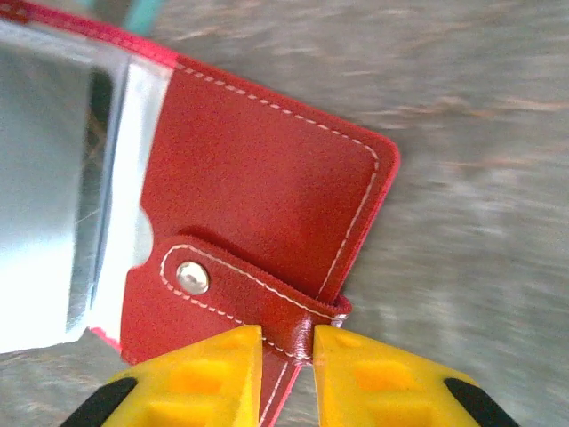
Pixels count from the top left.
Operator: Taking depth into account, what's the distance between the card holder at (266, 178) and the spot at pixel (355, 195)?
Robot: Around 2.2 centimetres, point to point.
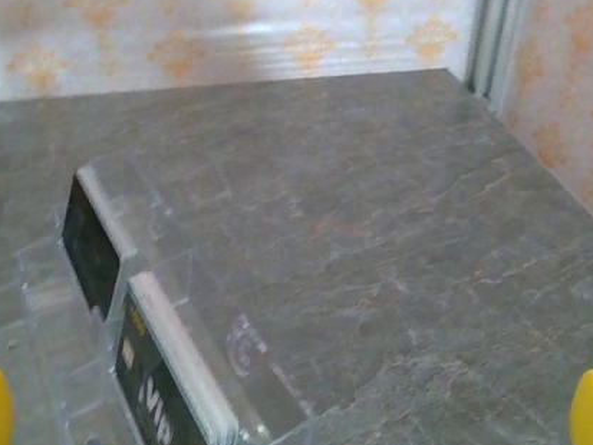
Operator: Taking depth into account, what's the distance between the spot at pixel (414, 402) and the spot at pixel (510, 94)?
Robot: Around 44.3 centimetres, point to point.
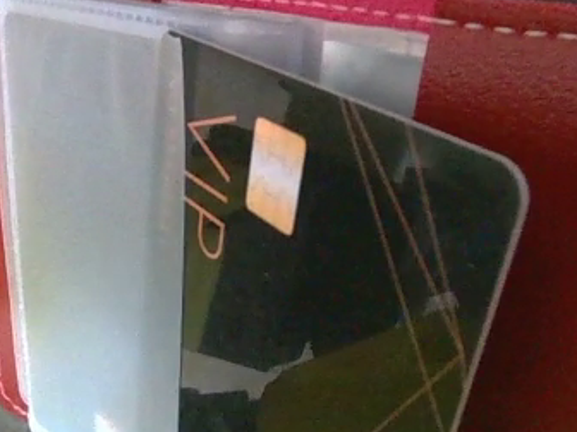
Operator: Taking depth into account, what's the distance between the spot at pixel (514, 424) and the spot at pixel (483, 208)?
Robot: Around 3.3 centimetres, point to point.
